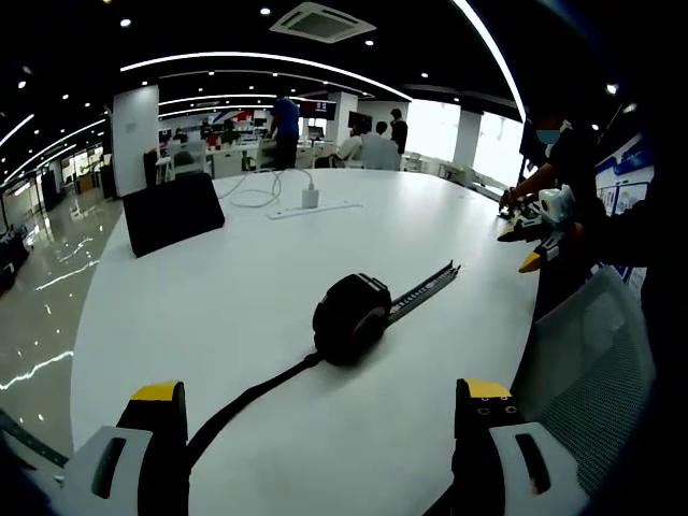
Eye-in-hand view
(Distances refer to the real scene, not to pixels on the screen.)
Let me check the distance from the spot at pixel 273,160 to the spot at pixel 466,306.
3.433 m

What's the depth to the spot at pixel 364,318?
0.209 m

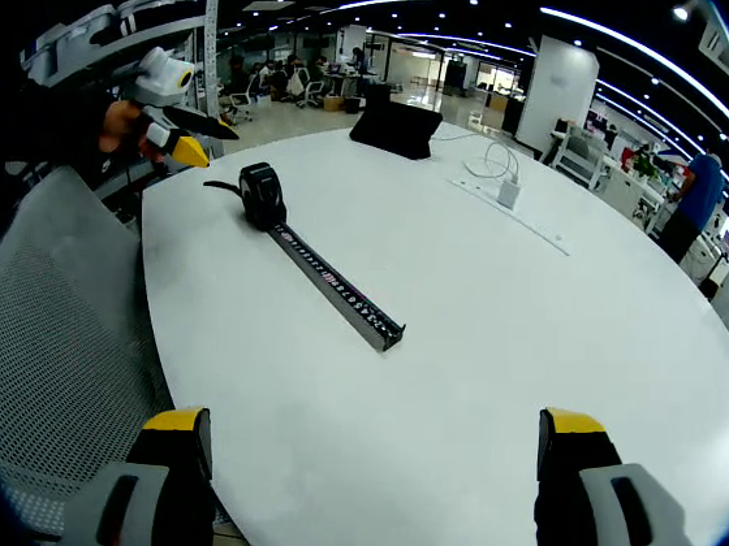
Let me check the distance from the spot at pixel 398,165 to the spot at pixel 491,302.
0.394 m

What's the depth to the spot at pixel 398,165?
0.577 m

